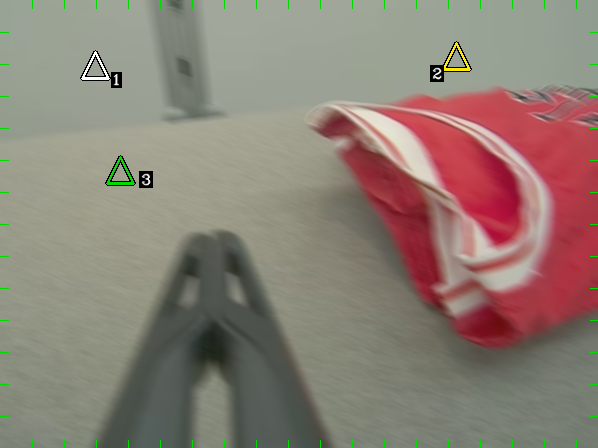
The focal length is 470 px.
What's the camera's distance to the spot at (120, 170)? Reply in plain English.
About 397 mm from the camera.
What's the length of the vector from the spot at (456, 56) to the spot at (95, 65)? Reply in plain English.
645 mm
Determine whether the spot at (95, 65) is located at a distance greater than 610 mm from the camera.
yes
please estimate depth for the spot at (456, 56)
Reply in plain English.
Roughly 892 mm from the viewpoint.
